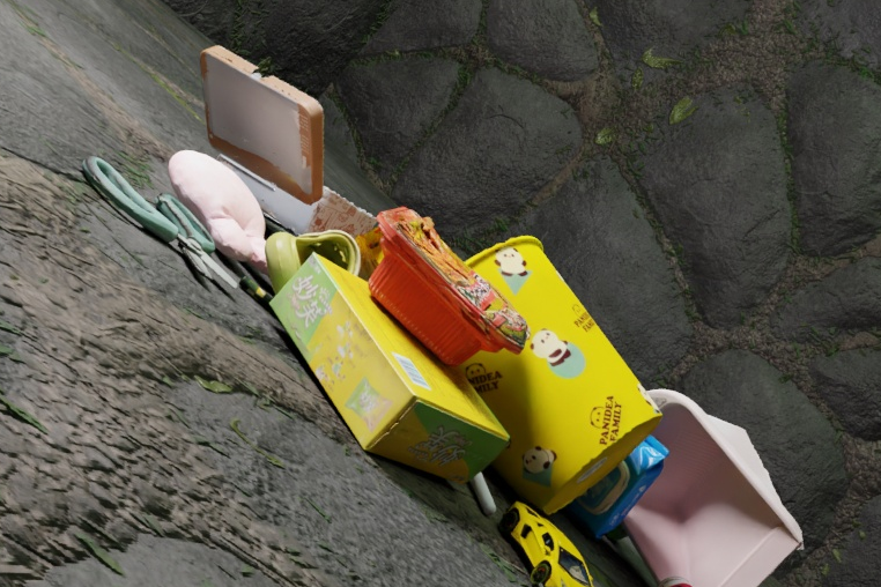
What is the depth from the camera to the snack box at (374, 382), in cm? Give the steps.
Edge pixels: (284, 285), (477, 474)
Actual size across the line of sight ≈ 25.4 cm
Apparent size = sqrt((477 - 284)^2 + (474 - 285)^2) = 270 px
Focal length ≈ 1060 px
Distance = focal length * actual size / apparent size = 1060 * 25.4 / 270 = 99.7 cm
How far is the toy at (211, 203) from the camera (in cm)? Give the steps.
Edge pixels: (175, 152), (266, 270)
Actual size across the line of sight ≈ 15.5 cm
Apparent size = sqrt((266 - 175)^2 + (270 - 152)^2) = 149 px
Distance = focal length * actual size / apparent size = 1060 * 15.5 / 149 = 110.3 cm
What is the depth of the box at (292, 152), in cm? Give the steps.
Edge pixels: (219, 46), (310, 231)
Actual size across the line of sight ≈ 24.6 cm
Apparent size = sqrt((310 - 219)^2 + (231 - 46)^2) = 206 px
Distance = focal length * actual size / apparent size = 1060 * 24.6 / 206 = 126.6 cm
